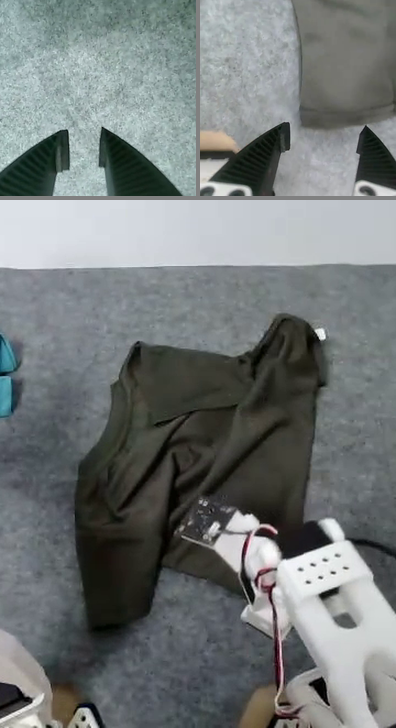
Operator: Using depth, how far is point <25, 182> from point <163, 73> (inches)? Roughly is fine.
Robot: Looks like 5 in.
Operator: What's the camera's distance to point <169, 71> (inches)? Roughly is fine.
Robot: That's 7 in.
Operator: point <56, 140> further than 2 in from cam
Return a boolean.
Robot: true
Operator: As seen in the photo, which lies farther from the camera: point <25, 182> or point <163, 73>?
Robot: Point <163, 73> is farther.
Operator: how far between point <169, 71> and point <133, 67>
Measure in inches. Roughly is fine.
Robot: About 1 in apart.
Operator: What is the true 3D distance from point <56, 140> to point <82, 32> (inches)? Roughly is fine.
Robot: Around 3 in, point to point.
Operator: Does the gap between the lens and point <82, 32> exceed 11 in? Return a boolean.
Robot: false
